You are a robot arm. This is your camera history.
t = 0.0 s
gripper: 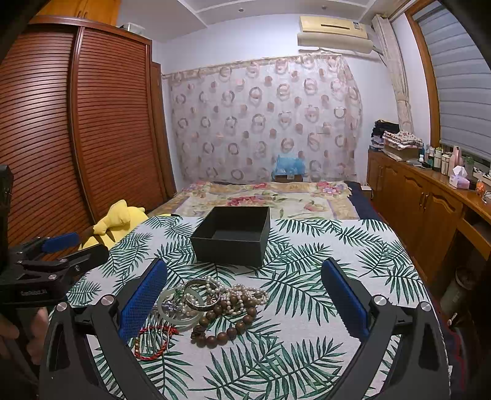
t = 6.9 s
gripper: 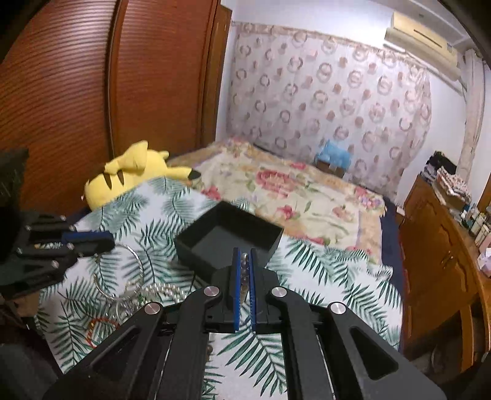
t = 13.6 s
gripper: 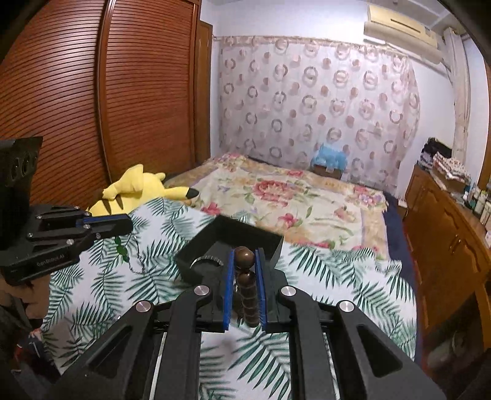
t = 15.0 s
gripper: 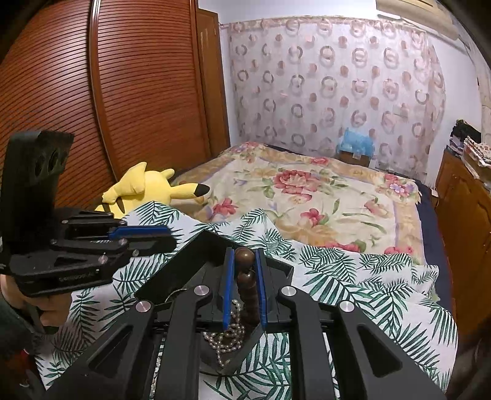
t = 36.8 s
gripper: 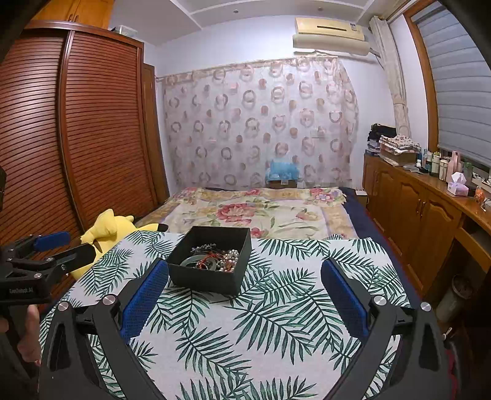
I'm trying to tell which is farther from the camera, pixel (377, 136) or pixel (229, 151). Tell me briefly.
Of pixel (377, 136) and pixel (229, 151), the more distant from the viewpoint is pixel (229, 151).
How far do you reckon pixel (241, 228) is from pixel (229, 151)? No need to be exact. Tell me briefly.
The Euclidean distance from pixel (241, 228) to pixel (229, 151) measures 1.91 metres.
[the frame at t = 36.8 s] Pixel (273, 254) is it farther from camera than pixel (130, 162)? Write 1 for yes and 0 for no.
0
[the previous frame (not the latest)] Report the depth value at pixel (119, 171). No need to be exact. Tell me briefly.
The camera is separated from pixel (119, 171) by 0.81 metres.
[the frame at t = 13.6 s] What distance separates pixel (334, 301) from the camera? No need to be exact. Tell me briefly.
Pixel (334, 301) is at a depth of 0.25 metres.
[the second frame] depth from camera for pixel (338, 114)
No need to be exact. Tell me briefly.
The camera sees pixel (338, 114) at a depth of 1.61 metres.
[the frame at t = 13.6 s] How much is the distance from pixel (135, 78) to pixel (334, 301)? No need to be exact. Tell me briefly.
The actual distance between pixel (135, 78) and pixel (334, 301) is close to 1.23 metres.
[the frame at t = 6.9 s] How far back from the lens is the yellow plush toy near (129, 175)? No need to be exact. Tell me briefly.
The yellow plush toy near (129, 175) lies at roughly 0.66 metres from the camera.
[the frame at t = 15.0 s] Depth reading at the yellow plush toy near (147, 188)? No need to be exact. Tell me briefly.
The estimated depth of the yellow plush toy near (147, 188) from the camera is 0.66 metres.
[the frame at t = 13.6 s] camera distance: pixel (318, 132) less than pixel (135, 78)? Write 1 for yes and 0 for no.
0
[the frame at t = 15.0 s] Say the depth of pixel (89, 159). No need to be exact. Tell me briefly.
In camera coordinates, pixel (89, 159) has a depth of 0.67 metres.
